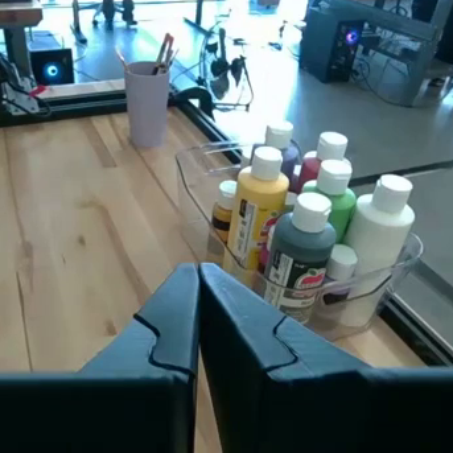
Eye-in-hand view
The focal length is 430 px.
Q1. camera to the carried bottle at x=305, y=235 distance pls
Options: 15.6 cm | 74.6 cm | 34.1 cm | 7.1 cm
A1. 34.1 cm

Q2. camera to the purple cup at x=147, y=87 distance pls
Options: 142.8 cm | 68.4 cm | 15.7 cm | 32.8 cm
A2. 68.4 cm

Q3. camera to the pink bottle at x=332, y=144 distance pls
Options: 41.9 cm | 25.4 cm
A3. 41.9 cm

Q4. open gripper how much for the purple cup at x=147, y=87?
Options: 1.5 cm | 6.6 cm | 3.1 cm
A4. 6.6 cm

